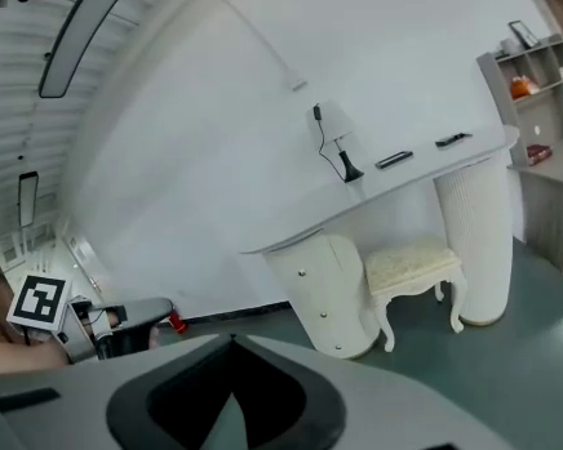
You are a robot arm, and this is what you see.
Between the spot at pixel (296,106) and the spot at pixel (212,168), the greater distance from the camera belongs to the spot at pixel (212,168).
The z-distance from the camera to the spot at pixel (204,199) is 131cm.
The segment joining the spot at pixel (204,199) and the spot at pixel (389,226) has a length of 119cm.
